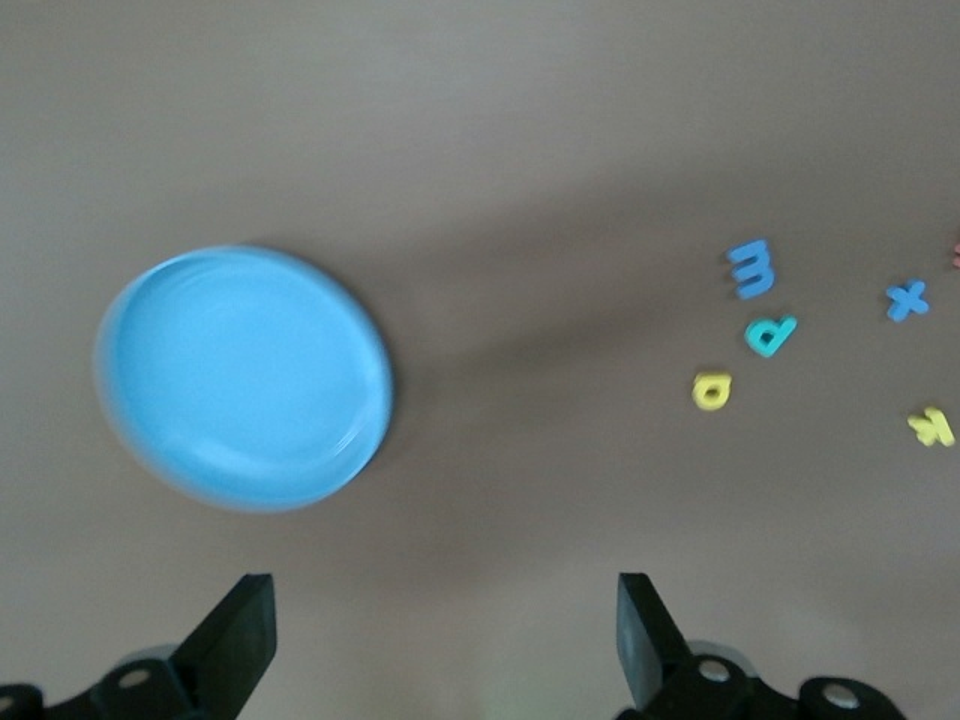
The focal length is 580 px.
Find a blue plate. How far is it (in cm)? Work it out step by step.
Location: (245, 383)
Endpoints: (143, 276), (348, 480)
Apparent size = √((348 - 143)² + (480 - 276)²) = 289 px
Physical size ≈ 19.7 cm
Distance from the camera = focal length · physical size / apparent size = 580 · 19.7 / 289 = 39.5 cm
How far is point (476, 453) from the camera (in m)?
0.451
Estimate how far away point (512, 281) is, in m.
0.401
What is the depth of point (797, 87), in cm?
35.5
